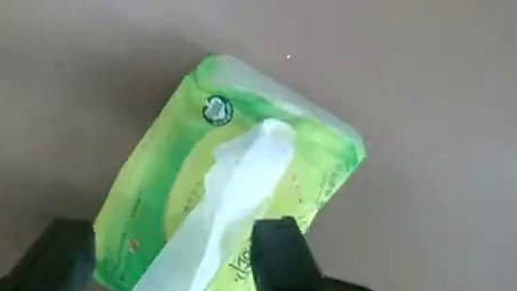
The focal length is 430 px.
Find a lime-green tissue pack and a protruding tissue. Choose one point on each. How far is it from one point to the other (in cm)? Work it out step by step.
Lime-green tissue pack: pixel (228, 190), depth ≈ 19.9 cm
Protruding tissue: pixel (222, 211), depth ≈ 20.0 cm
Offset across the image ≈ 1.1 cm
Depth offset = 20.0 − 19.9 = 0.1 cm
Total distance = √(offset across the image² + depth offset²) = √(1.1² + 0.1²) = 1.1 cm
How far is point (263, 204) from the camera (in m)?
0.201
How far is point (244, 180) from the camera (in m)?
0.197
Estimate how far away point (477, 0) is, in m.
0.267
